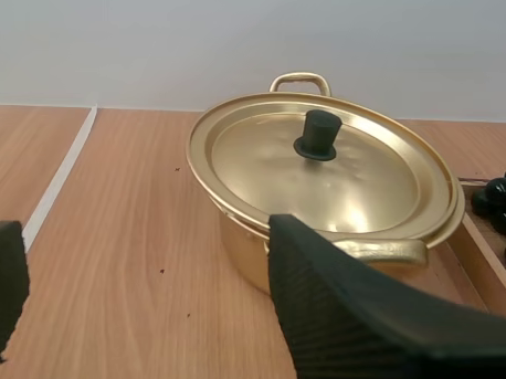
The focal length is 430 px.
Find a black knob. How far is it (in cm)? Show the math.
Location: (316, 144)
Opposite edges: (313, 158), (322, 110)
Apparent span = √((322 − 313)² + (158 − 110)²) = 49 px
Real span ≈ 3.1 cm
Distance from the camera = focal length × real span ÷ apparent span = 430 × 3.1 ÷ 49 = 27.2 cm
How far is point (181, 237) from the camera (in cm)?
32.2
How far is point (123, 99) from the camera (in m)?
0.50
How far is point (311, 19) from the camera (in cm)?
43.5
